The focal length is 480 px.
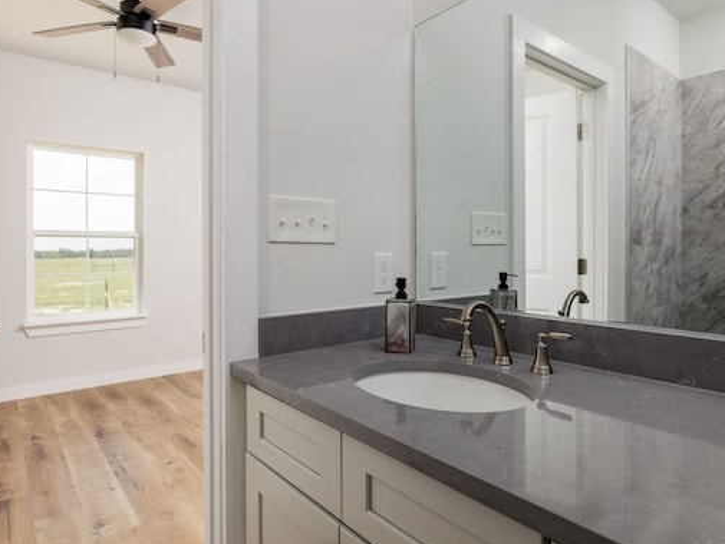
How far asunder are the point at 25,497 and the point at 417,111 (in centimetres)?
238

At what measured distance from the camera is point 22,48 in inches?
134

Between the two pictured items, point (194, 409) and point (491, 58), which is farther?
point (194, 409)

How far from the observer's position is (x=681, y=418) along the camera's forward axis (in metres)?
0.79

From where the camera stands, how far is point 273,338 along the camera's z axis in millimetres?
1251

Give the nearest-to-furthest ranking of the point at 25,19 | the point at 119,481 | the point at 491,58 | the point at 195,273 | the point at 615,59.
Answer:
the point at 615,59 < the point at 491,58 < the point at 119,481 < the point at 25,19 < the point at 195,273

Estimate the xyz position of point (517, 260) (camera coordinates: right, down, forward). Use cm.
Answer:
(45, -3, 140)

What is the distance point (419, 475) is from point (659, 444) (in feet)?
1.11

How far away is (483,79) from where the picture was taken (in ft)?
4.84

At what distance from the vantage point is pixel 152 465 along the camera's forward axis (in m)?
2.52

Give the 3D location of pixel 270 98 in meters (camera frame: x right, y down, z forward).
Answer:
(-0.24, -0.46, 1.25)

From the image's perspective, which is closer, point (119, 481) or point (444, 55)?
point (444, 55)

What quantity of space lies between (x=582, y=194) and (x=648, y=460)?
2.59 feet

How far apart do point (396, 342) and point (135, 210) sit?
11.9ft

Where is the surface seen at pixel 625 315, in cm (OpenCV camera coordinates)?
(60, 10, 111)

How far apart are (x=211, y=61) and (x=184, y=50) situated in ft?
9.29

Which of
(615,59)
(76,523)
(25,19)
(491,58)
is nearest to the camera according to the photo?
(615,59)

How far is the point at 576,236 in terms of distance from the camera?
128cm

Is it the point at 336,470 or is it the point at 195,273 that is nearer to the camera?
the point at 336,470

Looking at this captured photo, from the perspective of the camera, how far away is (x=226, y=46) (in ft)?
3.77

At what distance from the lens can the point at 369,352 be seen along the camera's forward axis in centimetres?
130

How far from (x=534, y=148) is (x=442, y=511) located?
1.05 metres

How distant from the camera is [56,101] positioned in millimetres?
3666
